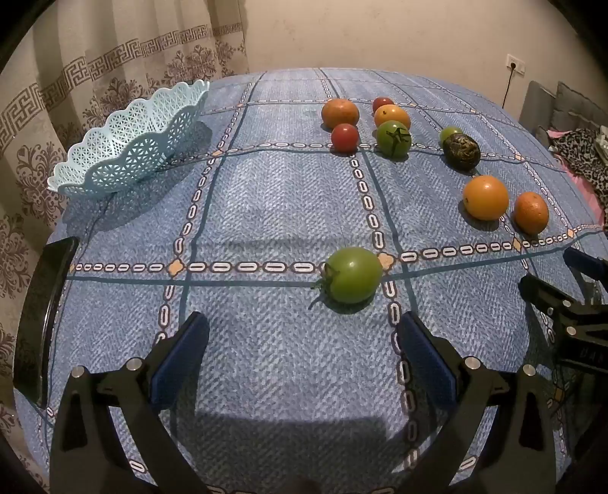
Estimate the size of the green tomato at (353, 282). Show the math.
Actual span ≈ 2.8 cm
Opposite edges: (353, 247), (353, 304)
Span in the image = 304 − 247 = 57 px
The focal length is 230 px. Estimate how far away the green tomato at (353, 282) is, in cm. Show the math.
Depth = focal length × actual span ÷ span in the image = 230 × 2.8 ÷ 57 = 11.3 cm
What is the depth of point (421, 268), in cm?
12.7
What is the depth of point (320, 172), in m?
0.18
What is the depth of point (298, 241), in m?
0.14
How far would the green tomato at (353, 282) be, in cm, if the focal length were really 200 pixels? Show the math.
Depth = focal length × actual span ÷ span in the image = 200 × 2.8 ÷ 57 = 9.8 cm
